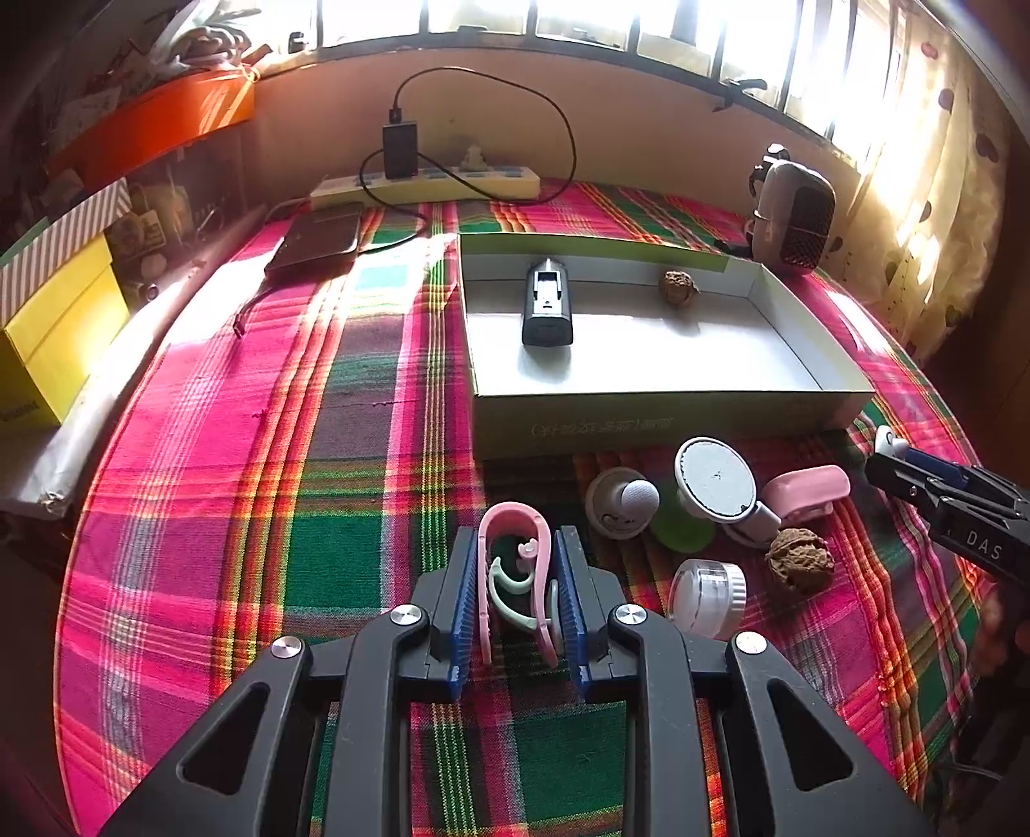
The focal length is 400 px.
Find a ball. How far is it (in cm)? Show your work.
Position in the image: (640, 495)
Edge pixels: (634, 518), (645, 480)
Apparent size = sqrt((645 - 634)^2 + (518 - 480)^2) = 40 px
True size: about 1.3 cm
Depth = focal length * true size / apparent size = 400 * 1.3 / 40 = 13.0 cm
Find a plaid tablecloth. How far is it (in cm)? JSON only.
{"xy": [322, 503], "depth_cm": 14.2}
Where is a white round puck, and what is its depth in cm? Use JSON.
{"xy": [716, 477], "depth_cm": 12.4}
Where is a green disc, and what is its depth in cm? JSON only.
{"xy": [683, 532], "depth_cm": 13.9}
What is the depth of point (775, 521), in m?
0.132
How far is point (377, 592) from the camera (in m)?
0.123
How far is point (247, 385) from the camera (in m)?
0.178
